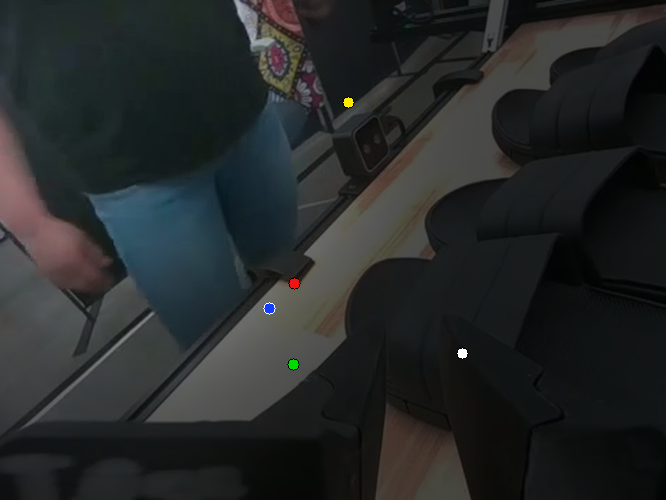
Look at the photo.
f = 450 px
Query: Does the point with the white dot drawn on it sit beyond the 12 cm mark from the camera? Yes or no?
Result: no
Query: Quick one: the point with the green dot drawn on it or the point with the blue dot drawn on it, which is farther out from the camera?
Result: Looks like the point with the blue dot drawn on it.
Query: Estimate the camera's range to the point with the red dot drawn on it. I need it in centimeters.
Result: Maybe 34.8 cm.
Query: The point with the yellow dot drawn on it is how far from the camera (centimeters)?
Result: Estimated at 303.0 cm.
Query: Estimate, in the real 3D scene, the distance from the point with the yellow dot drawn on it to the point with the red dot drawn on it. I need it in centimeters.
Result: It's about 287.3 cm.
